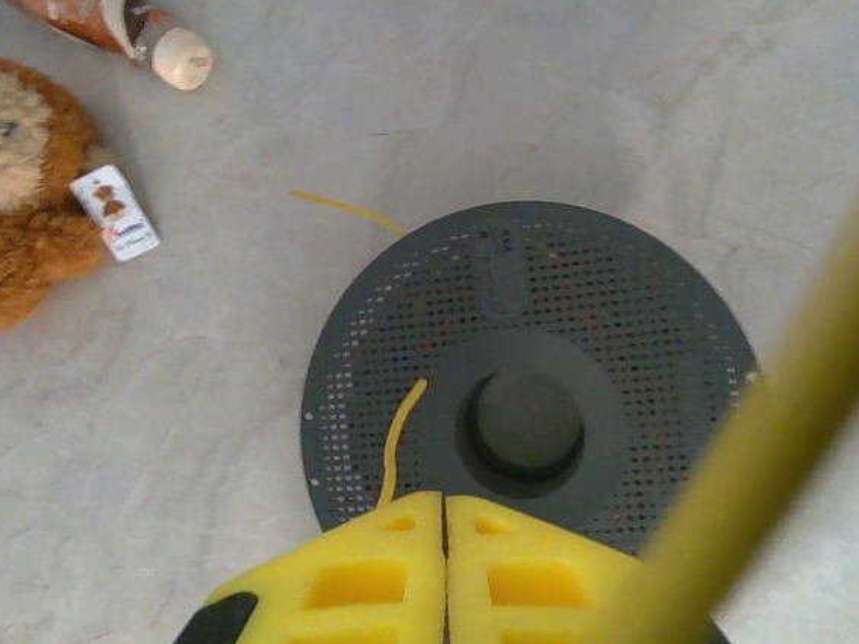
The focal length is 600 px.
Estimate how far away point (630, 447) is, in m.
0.241
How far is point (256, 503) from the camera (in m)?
0.349
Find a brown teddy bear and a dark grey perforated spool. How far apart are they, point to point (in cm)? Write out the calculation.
Brown teddy bear: pixel (31, 135), depth ≈ 32.4 cm
Dark grey perforated spool: pixel (562, 291), depth ≈ 25.0 cm
Difference across the image ≈ 29.0 cm
Depth difference = 32.4 − 25.0 = 7.4 cm
Total distance = √(difference across the image² + depth difference²) = √(29.0² + 7.4²) = 29.9 cm
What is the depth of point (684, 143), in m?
0.307
